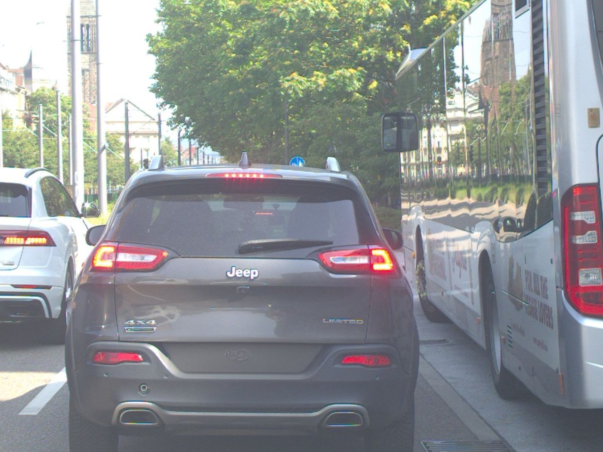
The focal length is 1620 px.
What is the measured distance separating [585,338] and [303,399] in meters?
1.45

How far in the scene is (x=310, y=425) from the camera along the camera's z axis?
25.7 ft

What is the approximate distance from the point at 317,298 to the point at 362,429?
69 centimetres

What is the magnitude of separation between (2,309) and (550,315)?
710 cm

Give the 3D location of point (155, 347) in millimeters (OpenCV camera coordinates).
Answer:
(-710, 588, 7854)

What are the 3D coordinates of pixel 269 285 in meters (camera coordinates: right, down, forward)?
(-0.15, 0.29, 7.82)

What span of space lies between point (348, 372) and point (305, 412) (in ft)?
0.95

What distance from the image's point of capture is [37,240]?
47.0 ft

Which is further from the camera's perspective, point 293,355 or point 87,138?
point 87,138

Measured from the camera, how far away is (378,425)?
7954 mm

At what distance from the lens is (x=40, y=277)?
14239 mm

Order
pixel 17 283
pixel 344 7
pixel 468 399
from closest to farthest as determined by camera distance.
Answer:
pixel 468 399 < pixel 17 283 < pixel 344 7

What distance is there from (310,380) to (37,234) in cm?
698

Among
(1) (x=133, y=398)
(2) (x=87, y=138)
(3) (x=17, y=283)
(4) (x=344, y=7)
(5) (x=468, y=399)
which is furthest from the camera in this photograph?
(4) (x=344, y=7)

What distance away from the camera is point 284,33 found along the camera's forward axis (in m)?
65.9

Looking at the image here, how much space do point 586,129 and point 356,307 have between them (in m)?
1.45

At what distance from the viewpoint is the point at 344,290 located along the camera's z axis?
786cm

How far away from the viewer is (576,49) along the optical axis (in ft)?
26.7

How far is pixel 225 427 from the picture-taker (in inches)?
311

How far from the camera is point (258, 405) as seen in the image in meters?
7.80

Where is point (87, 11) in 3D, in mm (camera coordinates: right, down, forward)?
(-6158, -6149, 46288)

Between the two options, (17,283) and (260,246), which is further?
(17,283)

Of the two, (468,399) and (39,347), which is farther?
(39,347)
